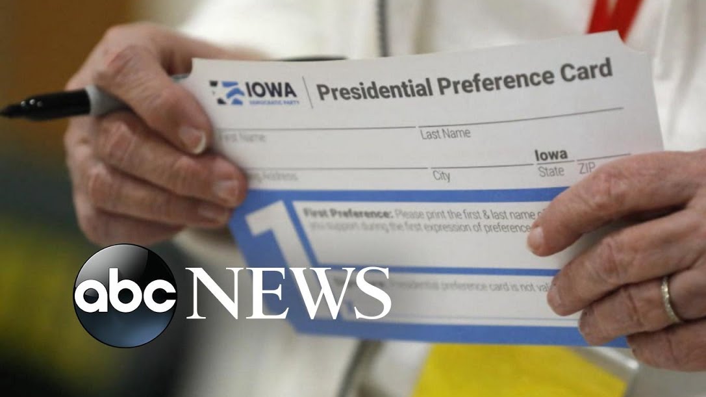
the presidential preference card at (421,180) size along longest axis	0.203 meters.
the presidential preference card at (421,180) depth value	0.482 meters.
